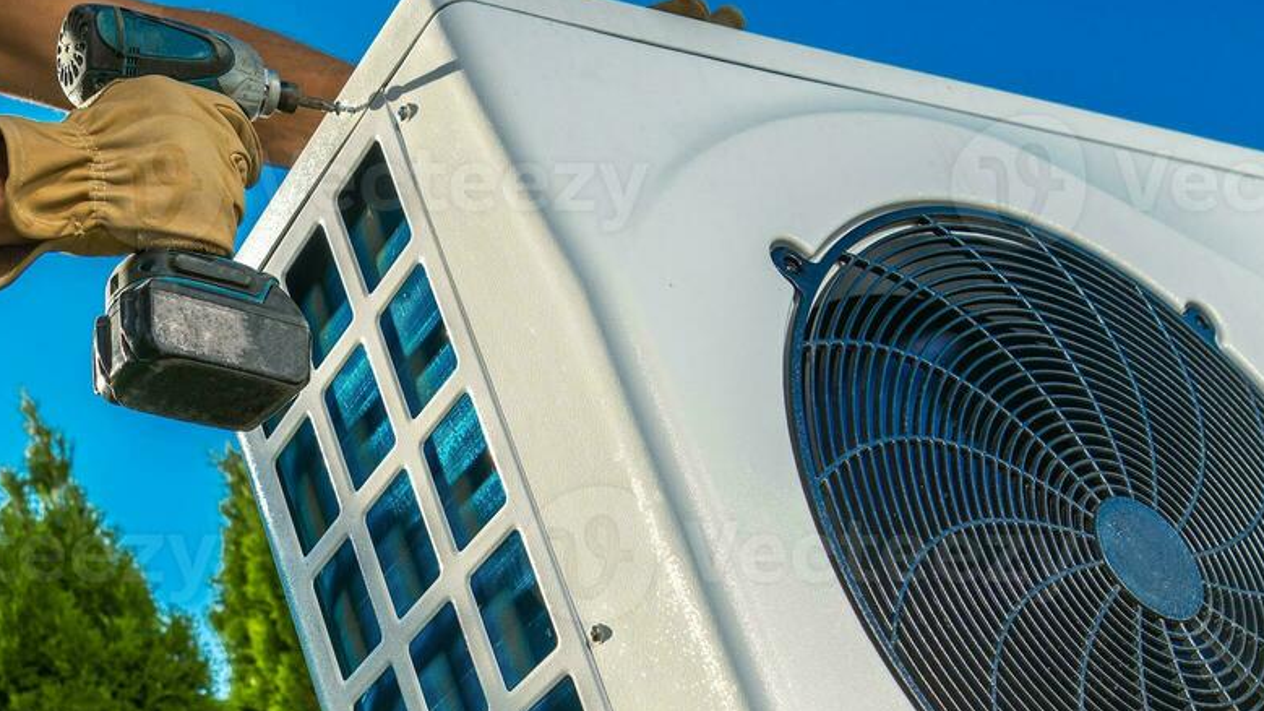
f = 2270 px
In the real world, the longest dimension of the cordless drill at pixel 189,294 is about seven inches.
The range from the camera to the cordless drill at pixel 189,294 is forty inches.
